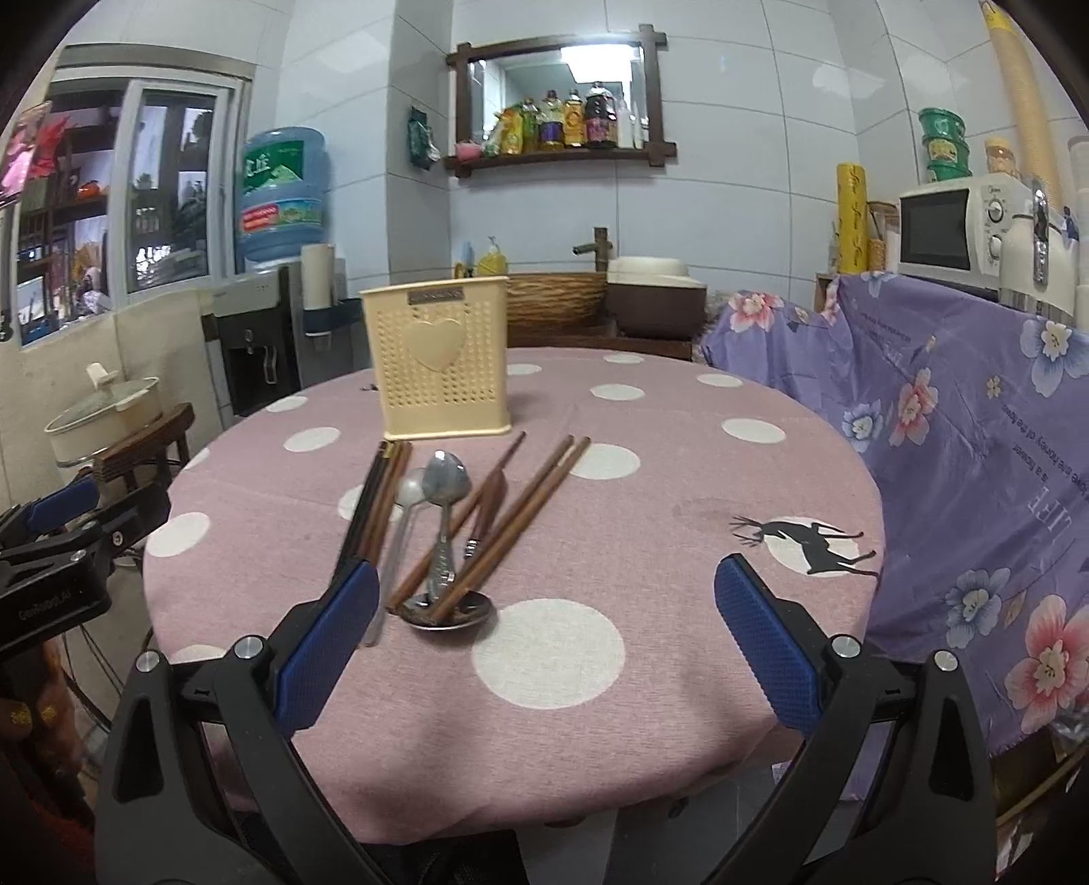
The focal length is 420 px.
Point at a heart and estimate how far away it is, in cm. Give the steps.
Pixel: (433, 345)
Endpoints: (433, 323), (437, 371)
Size in pixels = √((437 − 433)² + (371 − 323)²) = 48 px
Physical size ≈ 4.6 cm
Distance = focal length × physical size ÷ size in pixels = 420 × 4.6 ÷ 48 = 40.2 cm
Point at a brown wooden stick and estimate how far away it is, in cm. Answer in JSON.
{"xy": [516, 523], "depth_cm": 27.4}
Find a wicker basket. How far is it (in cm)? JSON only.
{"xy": [538, 299], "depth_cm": 98.6}
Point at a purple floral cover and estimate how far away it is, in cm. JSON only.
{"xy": [871, 369], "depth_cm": 78.9}
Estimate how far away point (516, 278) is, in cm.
97.3
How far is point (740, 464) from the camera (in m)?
0.35
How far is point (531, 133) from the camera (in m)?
1.10
